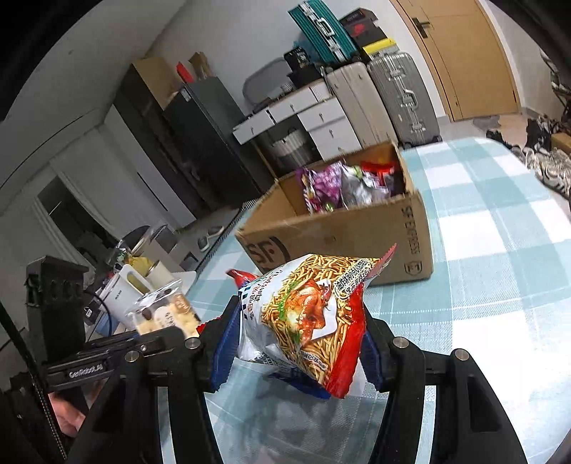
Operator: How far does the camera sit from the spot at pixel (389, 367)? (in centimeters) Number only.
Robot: 6.3
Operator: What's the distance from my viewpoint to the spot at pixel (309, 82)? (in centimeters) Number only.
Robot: 132.5
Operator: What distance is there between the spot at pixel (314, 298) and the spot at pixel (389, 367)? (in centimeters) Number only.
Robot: 3.9
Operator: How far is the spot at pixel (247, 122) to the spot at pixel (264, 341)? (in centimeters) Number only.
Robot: 193.2
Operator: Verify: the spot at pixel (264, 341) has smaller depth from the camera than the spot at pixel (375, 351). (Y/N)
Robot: N
